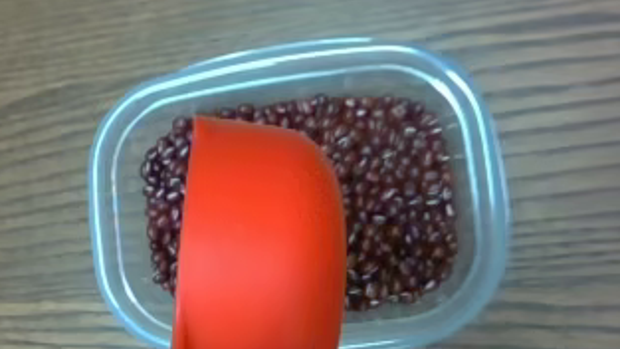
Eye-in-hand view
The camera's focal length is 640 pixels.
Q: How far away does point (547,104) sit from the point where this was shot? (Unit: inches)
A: 12in
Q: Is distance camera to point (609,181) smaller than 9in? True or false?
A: False
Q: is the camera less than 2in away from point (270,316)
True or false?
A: False
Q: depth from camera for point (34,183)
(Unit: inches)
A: 13in
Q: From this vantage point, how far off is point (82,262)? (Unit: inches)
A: 13in
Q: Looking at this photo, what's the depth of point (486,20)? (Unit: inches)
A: 13in
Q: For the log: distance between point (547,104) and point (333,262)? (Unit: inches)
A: 9in
